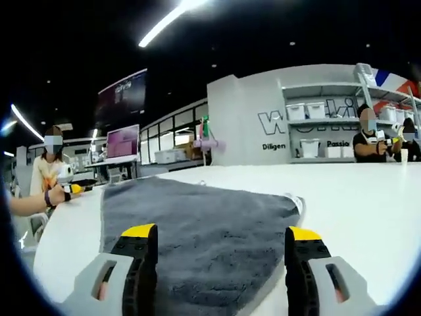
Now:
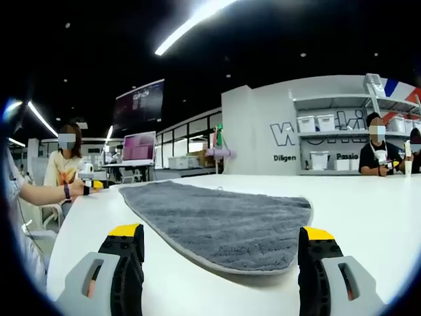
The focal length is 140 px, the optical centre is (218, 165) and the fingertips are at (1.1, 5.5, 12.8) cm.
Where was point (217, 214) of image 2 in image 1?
[200, 214]
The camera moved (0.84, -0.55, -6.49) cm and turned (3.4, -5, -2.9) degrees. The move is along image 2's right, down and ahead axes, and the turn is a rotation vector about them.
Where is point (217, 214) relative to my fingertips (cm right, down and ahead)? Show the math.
Match in image 1: (200, 214)
Lens distortion: too large to triangulate
Estimated depth ≈ 27.2 cm
Right of the camera ≈ -0.3 cm
Down from the camera ≈ 10.1 cm
Offset = (right, down, depth) - fingertips = (-0.3, 10.1, 27.2) - (1.1, 5.5, 12.8) = (-1.4, 4.6, 14.4) cm
Is that point where the fingertips would close? no
